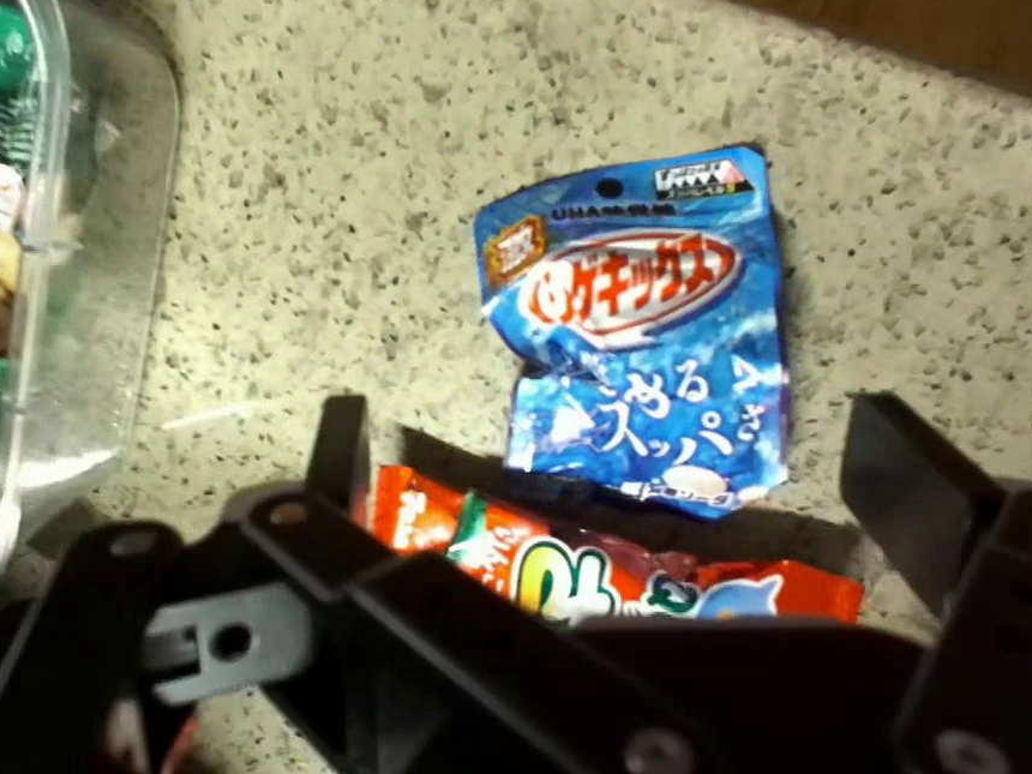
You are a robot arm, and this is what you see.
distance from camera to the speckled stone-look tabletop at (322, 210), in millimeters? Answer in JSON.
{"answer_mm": 276}
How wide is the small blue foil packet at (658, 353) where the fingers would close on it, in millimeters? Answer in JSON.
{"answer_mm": 70}
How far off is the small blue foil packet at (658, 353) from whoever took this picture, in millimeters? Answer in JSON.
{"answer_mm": 233}
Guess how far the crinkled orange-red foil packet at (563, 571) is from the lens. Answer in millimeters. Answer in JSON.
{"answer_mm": 252}
